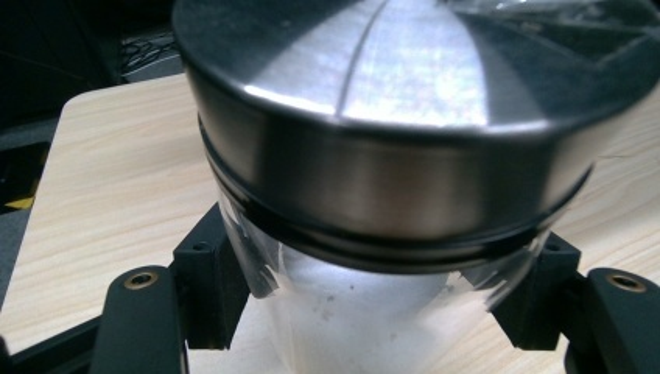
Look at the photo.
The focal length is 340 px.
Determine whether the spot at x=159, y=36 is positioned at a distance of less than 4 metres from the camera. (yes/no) Yes
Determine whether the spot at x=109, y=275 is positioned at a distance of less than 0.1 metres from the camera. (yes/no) No
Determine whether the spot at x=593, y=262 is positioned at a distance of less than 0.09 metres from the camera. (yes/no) No
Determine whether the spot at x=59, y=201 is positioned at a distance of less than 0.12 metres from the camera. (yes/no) No
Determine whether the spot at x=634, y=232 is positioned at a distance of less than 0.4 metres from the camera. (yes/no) Yes
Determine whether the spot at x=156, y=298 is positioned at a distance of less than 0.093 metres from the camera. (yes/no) Yes
